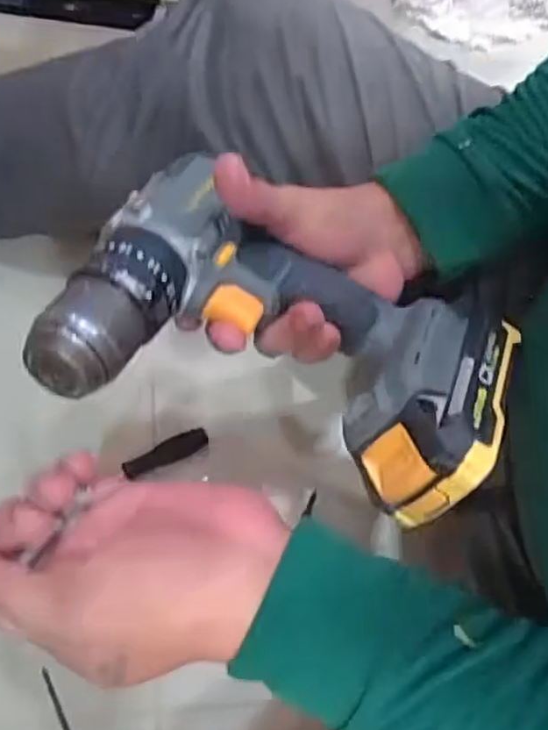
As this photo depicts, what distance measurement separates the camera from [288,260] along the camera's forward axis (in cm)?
35.6

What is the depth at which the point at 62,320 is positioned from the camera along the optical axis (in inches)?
11.06

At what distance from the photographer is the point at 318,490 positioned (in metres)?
0.557

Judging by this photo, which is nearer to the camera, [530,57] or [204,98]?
[204,98]

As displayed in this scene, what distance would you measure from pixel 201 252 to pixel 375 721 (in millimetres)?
220

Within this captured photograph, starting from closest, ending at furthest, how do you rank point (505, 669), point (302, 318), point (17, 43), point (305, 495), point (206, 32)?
point (505, 669)
point (302, 318)
point (206, 32)
point (305, 495)
point (17, 43)

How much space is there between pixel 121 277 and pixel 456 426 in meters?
0.170

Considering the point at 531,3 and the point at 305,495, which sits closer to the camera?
the point at 305,495

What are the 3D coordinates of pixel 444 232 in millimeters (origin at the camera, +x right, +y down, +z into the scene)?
(101, -78, 389)

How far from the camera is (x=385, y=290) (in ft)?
1.265

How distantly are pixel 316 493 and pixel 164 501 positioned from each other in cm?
26.7

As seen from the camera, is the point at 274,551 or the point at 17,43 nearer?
the point at 274,551

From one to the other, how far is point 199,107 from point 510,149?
21.0 cm

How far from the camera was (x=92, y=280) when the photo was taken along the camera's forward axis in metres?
0.297

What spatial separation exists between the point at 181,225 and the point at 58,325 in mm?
86

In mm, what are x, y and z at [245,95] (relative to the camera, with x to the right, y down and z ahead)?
(-19, -177, 440)

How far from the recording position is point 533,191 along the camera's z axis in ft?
1.205

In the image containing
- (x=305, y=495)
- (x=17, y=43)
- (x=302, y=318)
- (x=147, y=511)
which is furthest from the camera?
(x=17, y=43)

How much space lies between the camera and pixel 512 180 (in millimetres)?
371

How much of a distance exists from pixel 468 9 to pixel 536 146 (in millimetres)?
476

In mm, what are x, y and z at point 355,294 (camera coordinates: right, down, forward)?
(46, -39, 370)

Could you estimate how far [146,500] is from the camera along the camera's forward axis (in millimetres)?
312

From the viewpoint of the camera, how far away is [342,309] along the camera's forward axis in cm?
35.6
